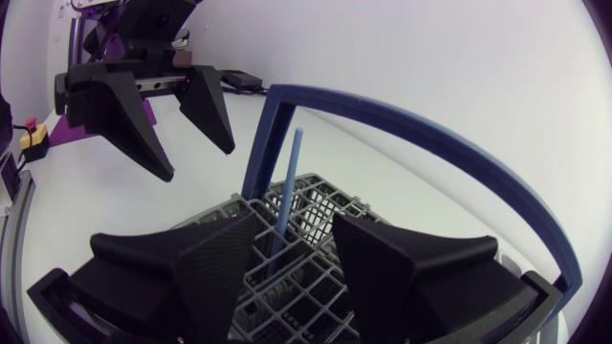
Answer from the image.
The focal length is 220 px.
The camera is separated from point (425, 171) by 566mm.
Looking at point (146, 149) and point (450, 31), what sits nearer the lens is point (146, 149).
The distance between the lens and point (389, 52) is 564mm.
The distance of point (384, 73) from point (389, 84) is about 40mm.
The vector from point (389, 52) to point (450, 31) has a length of 213mm.
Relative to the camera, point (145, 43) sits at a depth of 118mm.
